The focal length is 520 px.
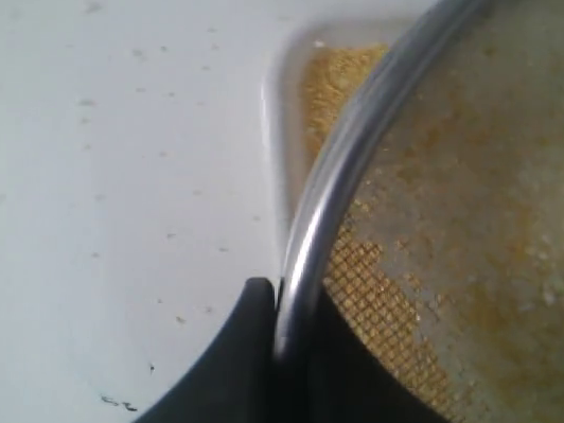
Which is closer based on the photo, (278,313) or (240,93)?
(278,313)

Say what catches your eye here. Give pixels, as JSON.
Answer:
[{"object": "mesh", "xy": [469, 245]}]

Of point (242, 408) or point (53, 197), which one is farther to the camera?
point (53, 197)

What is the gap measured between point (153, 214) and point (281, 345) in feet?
0.373

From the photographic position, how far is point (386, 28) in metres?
0.204

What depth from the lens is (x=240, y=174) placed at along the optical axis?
19.8 centimetres

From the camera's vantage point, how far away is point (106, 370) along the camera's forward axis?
194 mm

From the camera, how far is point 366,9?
7.89 inches

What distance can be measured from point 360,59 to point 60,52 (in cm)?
11.1

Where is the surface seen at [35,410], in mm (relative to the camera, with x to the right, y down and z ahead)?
(-87, 70, 190)

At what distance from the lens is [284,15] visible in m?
0.195

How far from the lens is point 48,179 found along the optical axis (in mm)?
184

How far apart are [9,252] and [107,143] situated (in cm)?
5.1

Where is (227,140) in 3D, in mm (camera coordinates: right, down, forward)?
(-21, -27, 196)

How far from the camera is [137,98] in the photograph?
0.188 metres

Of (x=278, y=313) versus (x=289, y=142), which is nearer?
(x=278, y=313)

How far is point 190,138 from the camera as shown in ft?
0.635
